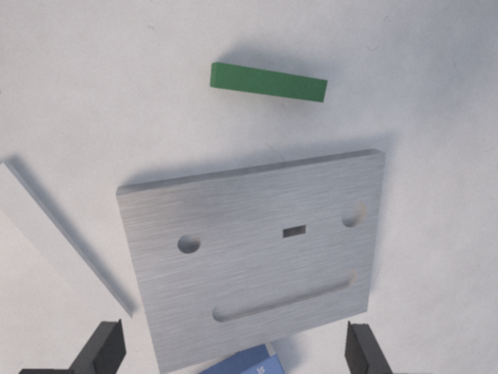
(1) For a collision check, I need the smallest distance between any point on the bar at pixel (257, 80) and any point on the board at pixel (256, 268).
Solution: 1.5 inches.
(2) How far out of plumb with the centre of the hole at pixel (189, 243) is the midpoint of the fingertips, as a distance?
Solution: 0.7 inches.
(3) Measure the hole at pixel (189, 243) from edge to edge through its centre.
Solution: 0.6 inches.
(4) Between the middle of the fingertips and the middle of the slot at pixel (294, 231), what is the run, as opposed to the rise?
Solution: 2.4 inches.
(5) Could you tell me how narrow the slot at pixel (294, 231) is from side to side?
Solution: 0.3 inches.
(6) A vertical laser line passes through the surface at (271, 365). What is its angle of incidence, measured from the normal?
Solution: 0 degrees.
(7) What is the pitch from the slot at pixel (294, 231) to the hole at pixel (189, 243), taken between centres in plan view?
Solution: 2.8 inches.
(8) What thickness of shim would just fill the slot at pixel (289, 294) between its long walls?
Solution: 0.8 inches.
